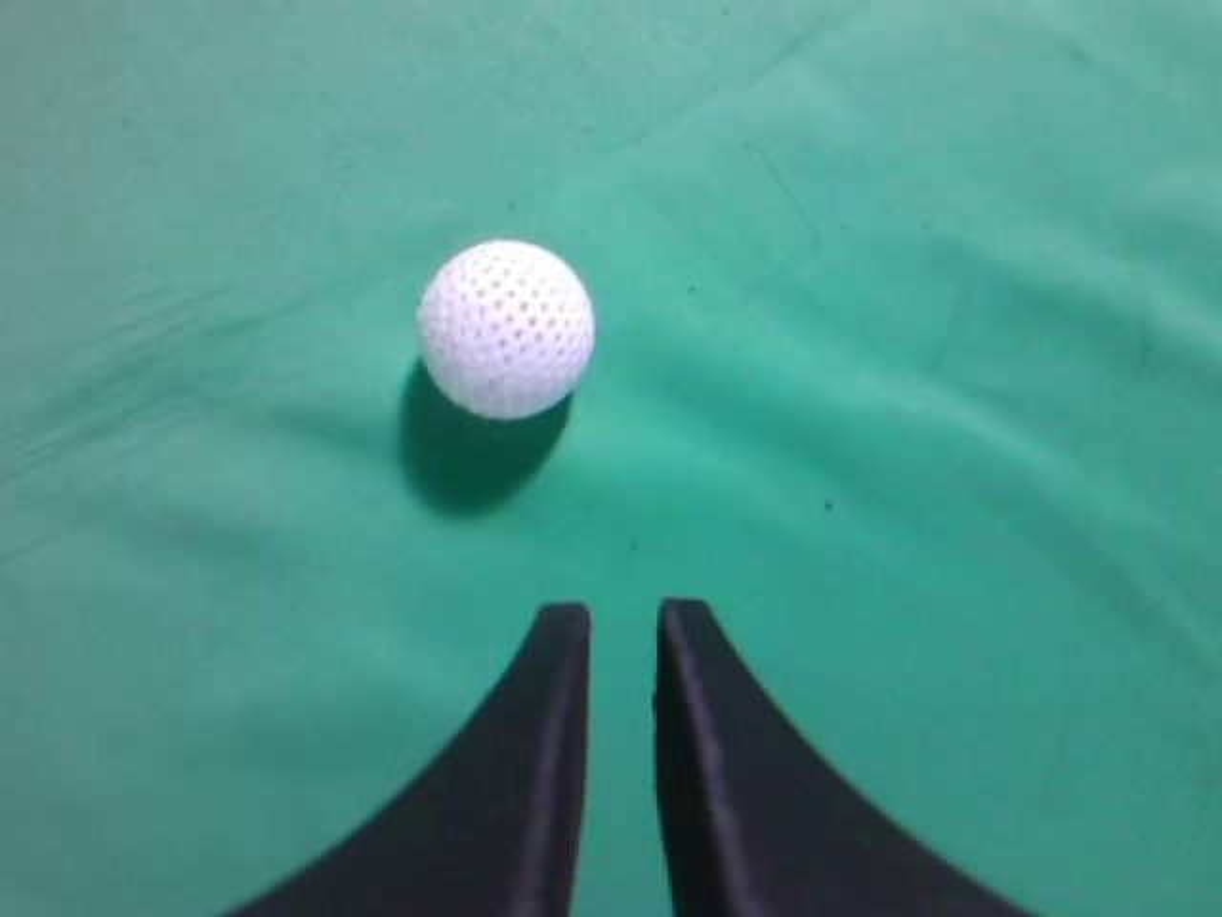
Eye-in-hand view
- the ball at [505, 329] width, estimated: 4 centimetres.
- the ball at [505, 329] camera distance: 20 centimetres.
